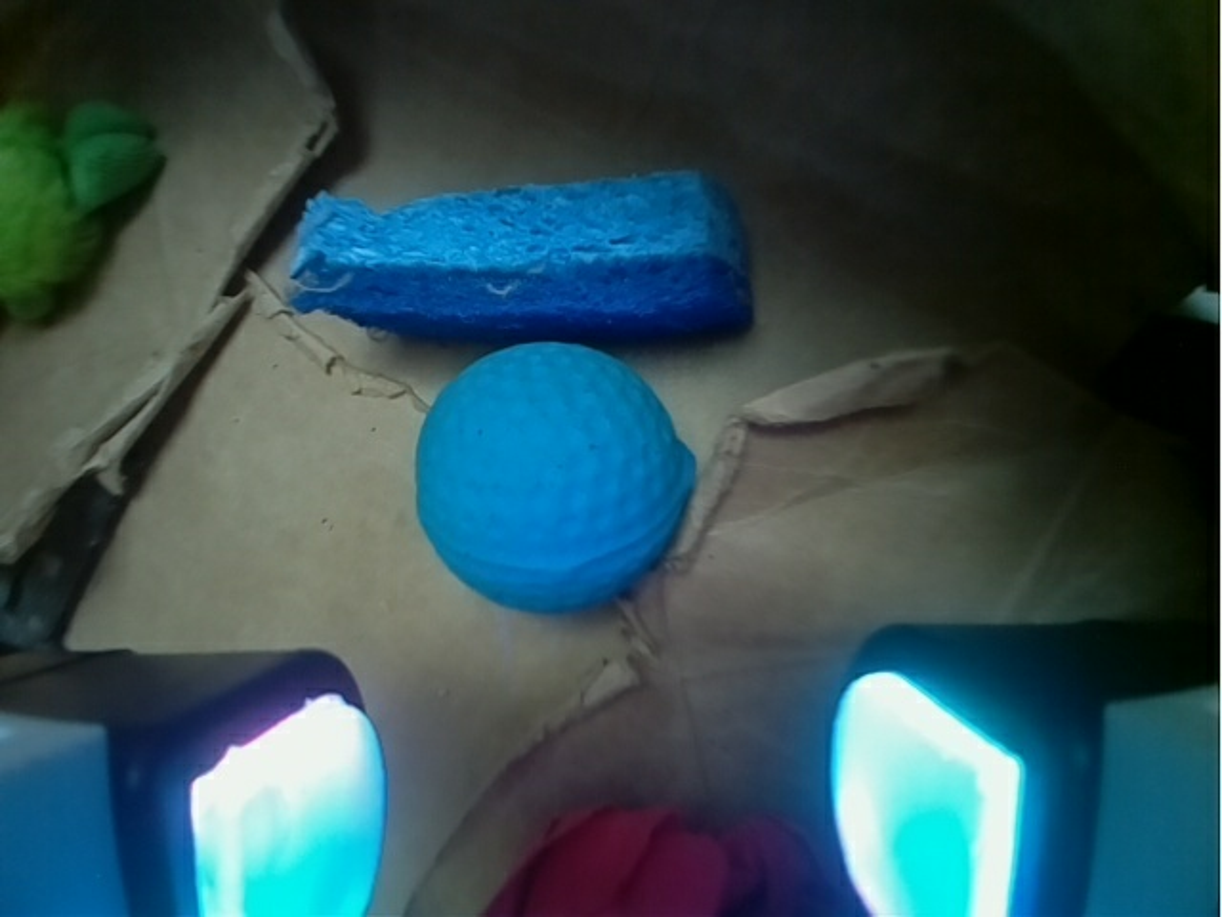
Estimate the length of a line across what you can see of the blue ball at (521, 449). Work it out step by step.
True span ≈ 3.8 cm
Edge pixels: (454, 382), (643, 572)
Span in the image = √((643 - 454)² + (572 - 382)²) = 268 px
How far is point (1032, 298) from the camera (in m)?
0.10
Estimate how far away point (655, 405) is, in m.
0.09
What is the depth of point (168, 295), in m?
0.13
